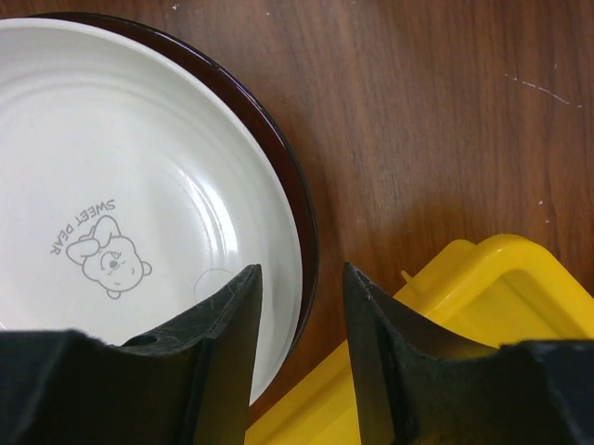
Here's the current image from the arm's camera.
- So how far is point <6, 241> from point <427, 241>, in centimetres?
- About 21.8 cm apart.
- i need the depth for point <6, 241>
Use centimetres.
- I'd say 17.7 cm.
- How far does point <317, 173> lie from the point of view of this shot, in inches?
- I'd estimate 7.8 in.
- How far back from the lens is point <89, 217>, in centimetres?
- Depth: 17.3 cm.
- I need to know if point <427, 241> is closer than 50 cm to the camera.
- Yep.
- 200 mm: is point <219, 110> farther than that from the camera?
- Nope.
